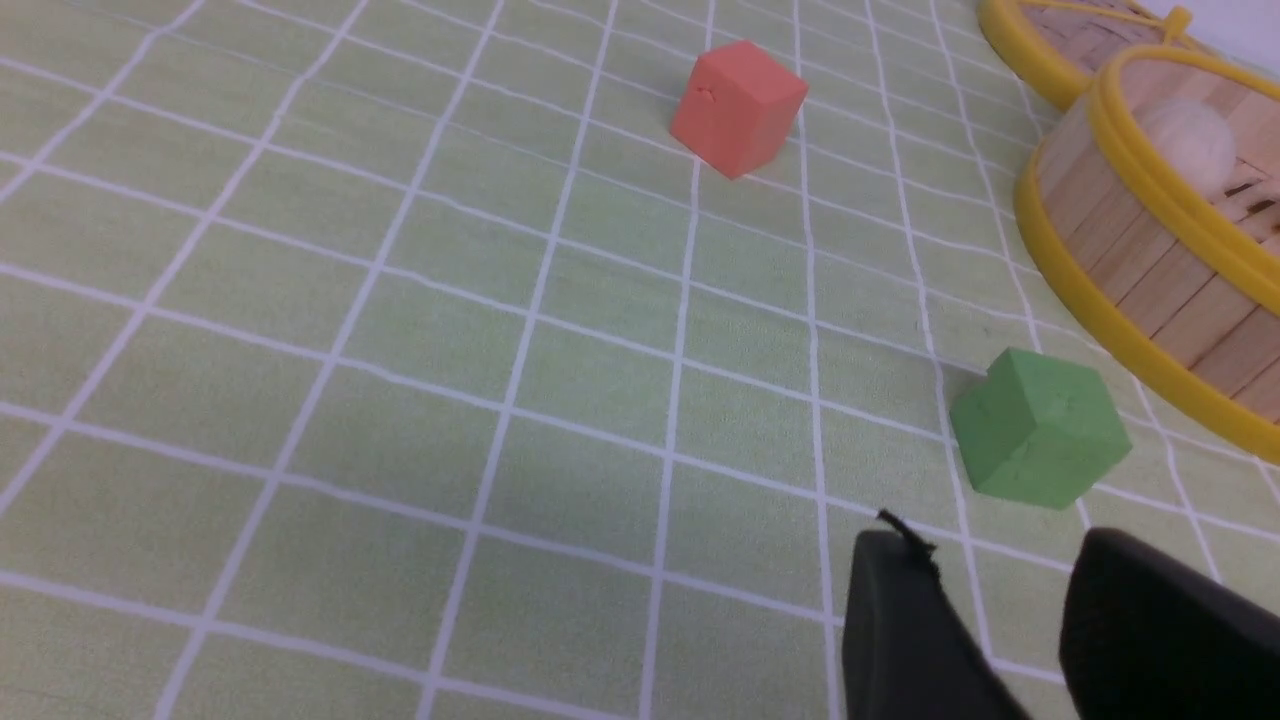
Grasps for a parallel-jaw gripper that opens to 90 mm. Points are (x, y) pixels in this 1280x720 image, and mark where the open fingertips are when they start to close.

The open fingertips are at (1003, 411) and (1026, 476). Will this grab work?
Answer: No

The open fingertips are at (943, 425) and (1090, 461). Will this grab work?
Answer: Yes

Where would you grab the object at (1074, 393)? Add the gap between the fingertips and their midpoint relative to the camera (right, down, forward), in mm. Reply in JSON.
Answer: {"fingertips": [[938, 370], [1113, 514]], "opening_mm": 71, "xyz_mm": [126, 23, 303]}

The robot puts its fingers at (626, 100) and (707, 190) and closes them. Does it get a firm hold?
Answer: No

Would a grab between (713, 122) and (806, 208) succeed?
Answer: No

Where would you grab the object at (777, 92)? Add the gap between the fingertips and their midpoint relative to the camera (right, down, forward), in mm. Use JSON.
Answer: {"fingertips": [[678, 90], [780, 170]], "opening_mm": 57, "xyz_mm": [34, -99, 372]}

